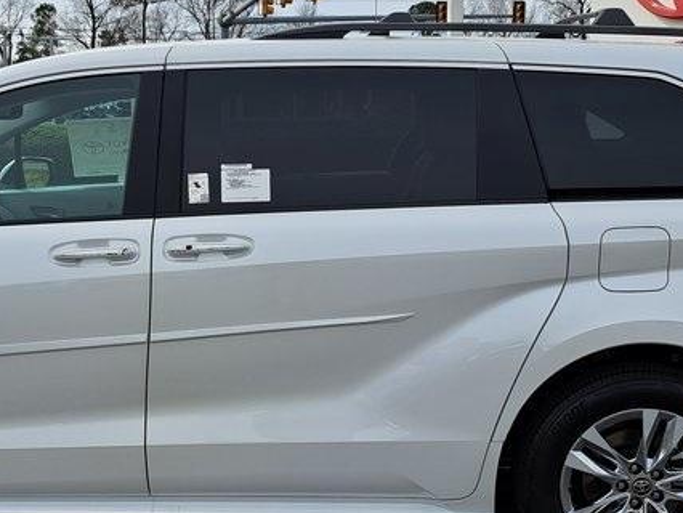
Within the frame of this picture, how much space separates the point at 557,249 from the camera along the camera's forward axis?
12.5 feet

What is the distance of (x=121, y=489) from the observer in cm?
381

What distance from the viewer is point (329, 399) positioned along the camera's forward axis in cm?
382

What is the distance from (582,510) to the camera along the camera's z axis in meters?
3.91

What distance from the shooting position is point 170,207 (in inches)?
150

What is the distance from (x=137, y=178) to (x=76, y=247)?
1.04 ft

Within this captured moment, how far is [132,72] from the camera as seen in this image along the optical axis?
13.0 feet

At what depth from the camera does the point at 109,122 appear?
392 centimetres

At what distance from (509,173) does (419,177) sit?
296 mm

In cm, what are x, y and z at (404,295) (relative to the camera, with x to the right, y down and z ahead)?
(20, 13, 378)

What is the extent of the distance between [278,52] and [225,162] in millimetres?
453

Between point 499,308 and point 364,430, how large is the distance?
59 cm

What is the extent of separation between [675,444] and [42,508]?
2096 mm

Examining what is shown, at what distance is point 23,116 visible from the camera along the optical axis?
3.91 metres

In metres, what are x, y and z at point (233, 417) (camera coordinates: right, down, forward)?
(-0.36, 0.53, 3.79)

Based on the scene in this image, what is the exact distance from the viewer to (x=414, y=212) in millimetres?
3849

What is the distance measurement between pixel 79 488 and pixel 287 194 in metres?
1.20

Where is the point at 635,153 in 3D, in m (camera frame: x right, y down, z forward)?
(0.97, -0.34, 3.98)
